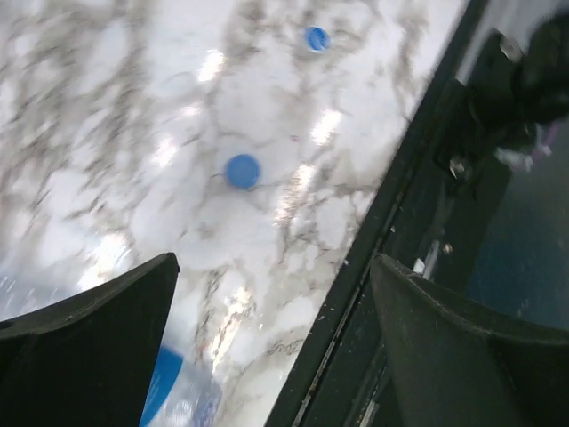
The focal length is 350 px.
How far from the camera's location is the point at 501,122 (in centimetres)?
39.6

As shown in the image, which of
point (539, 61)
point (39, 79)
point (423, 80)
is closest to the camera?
point (39, 79)

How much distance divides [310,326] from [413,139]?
9.59 inches

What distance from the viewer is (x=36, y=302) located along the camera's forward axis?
0.281 meters

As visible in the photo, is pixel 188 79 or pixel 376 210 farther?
pixel 376 210

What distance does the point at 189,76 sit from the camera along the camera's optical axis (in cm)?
32.5

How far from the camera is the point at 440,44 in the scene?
41.9 centimetres

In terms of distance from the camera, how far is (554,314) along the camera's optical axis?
1.524ft

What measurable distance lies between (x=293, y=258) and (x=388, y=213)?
0.124 m

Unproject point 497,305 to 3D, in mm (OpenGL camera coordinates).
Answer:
(265, -111, -434)

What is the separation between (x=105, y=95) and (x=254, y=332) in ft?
0.837

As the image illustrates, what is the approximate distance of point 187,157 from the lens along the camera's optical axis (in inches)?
12.70

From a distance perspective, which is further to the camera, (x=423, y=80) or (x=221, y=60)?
(x=423, y=80)

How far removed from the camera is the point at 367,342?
0.377m

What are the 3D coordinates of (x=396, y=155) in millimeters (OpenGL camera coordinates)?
(126, 72, -398)

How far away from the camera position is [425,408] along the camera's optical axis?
3.80 inches

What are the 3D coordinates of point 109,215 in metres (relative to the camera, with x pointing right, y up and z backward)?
(-0.154, 0.002, -0.300)

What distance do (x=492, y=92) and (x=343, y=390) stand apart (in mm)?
368

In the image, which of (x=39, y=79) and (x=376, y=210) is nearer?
(x=39, y=79)

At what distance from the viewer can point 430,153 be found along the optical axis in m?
0.411

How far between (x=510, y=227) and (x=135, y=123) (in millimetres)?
456

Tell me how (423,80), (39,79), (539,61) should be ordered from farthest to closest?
(423,80) > (539,61) > (39,79)

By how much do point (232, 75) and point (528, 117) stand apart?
0.301 metres
